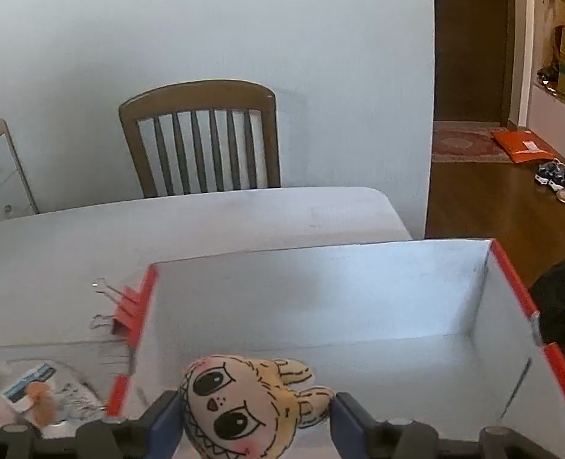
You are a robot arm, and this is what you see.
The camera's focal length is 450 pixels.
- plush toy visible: True.
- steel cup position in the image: Not found.
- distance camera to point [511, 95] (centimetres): 271.4
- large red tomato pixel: Can't see any large red tomato.
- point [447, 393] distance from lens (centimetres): 33.9
